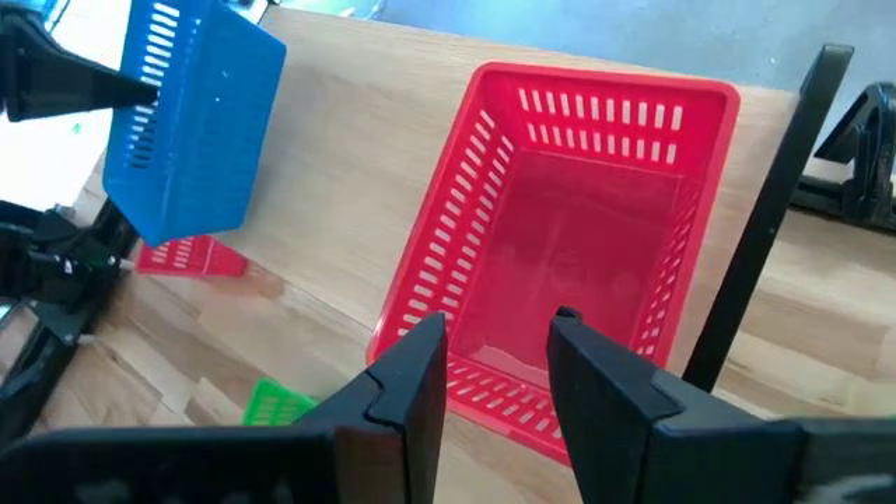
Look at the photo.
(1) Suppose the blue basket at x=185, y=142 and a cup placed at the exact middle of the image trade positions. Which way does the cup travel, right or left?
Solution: Left.
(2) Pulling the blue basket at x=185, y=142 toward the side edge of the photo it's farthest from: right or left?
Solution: Right.
